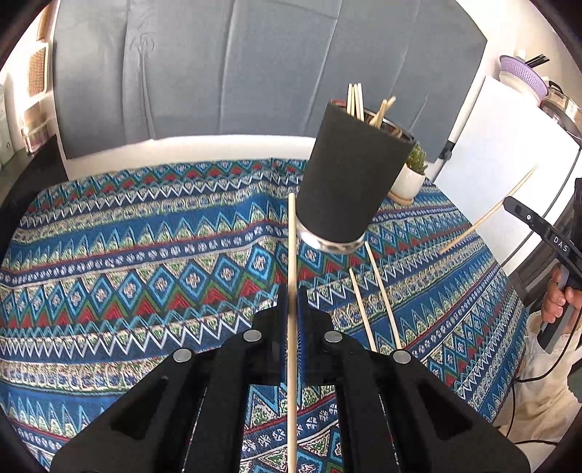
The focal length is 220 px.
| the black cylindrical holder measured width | 97 millimetres |
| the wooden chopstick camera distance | 146 millimetres |
